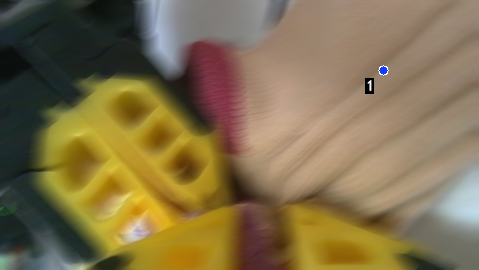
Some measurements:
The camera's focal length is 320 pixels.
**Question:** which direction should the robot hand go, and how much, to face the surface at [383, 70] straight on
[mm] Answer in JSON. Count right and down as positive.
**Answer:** {"right_mm": 31, "down_mm": -44}

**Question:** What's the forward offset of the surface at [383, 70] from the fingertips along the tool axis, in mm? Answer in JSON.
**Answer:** {"answer_mm": 10}

